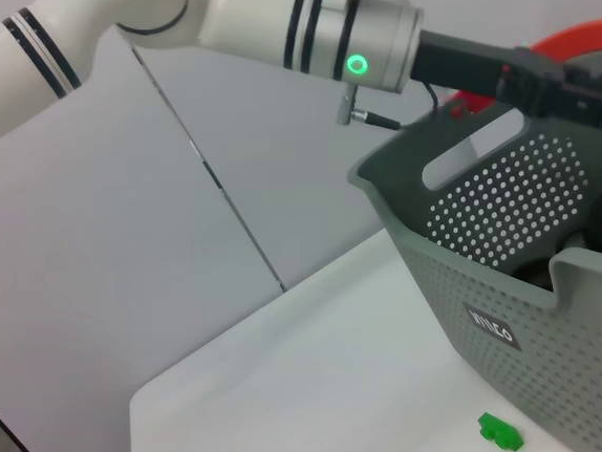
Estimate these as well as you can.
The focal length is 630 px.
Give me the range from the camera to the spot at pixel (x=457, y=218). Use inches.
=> 22.6 inches.
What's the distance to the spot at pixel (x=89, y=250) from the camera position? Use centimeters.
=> 77.2 centimeters.
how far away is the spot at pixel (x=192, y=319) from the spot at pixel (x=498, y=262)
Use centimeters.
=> 41.4 centimeters.
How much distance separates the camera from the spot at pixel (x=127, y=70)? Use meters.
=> 0.740 meters.
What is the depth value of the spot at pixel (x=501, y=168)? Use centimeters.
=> 57.5 centimeters.
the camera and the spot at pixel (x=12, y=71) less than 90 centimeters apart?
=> Yes.
